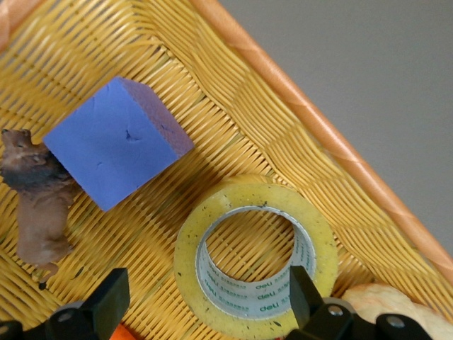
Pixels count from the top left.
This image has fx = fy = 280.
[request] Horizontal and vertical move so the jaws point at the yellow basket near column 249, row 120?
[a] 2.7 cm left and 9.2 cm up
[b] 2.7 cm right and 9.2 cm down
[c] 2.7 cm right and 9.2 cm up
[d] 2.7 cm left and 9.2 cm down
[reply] c
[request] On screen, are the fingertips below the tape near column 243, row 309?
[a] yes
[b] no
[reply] b
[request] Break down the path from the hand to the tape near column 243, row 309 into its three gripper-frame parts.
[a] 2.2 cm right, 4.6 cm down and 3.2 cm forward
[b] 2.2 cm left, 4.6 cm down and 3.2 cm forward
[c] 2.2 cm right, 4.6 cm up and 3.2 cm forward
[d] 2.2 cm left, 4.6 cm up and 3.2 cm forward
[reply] a
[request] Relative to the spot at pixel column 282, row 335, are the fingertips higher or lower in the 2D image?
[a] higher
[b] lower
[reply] a
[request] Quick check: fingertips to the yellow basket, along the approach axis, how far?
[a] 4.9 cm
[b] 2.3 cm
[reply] a
